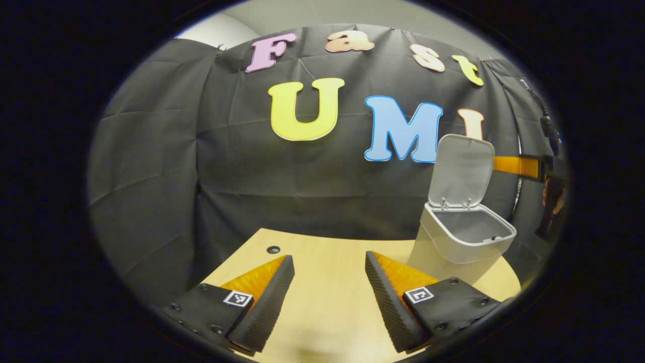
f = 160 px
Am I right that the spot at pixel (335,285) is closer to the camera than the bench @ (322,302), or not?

No.

